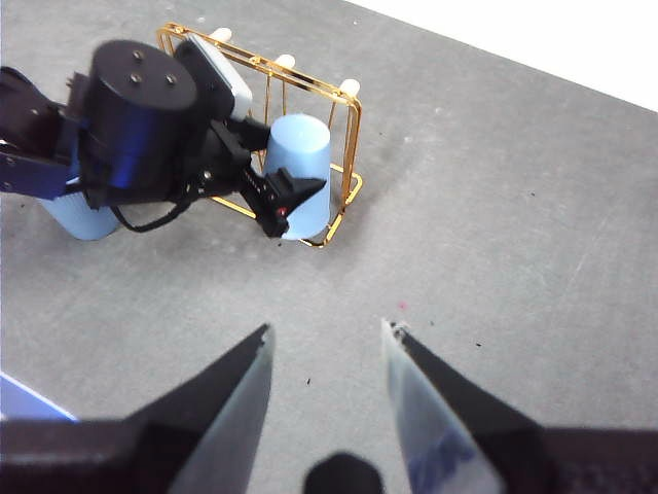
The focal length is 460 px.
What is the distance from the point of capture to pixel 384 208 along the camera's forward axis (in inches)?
22.93

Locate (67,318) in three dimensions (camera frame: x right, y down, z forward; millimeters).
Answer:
(-269, 73, 464)

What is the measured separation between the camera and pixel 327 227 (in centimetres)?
55.8

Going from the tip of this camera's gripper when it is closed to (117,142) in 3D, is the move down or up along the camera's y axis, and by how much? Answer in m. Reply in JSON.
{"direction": "up", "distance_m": 0.089}

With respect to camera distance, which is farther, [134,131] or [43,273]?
[43,273]

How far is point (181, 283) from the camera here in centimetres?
49.9

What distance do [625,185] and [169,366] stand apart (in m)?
0.625

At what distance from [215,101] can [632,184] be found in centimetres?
58.3

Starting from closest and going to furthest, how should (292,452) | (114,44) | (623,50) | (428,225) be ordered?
(114,44) < (292,452) < (428,225) < (623,50)

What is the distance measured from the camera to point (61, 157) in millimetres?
303

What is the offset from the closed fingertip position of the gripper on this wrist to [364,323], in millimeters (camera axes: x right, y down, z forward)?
(29, 58, 361)

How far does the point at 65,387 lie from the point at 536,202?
1.883 ft

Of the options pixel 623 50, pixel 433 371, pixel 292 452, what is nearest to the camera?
pixel 433 371

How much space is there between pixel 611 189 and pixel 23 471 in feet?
2.363

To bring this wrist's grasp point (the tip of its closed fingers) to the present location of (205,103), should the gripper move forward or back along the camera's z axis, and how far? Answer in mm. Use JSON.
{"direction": "forward", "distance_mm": 184}

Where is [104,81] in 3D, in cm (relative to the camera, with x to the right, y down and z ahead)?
(-13.2, -9.3, 26.4)

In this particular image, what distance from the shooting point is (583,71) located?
74.9 cm

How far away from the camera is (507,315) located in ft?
1.691

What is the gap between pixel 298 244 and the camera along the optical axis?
0.541 meters

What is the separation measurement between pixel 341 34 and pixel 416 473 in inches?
30.73

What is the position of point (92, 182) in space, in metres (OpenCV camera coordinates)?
(-0.163, -0.042, 0.310)

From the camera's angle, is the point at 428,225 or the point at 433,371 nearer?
the point at 433,371

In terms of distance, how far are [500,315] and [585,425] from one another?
13.1cm

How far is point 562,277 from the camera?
0.550 metres

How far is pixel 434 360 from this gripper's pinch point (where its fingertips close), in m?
0.035

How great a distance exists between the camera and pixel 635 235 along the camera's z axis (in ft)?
1.954

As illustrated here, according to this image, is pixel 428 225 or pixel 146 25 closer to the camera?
pixel 428 225
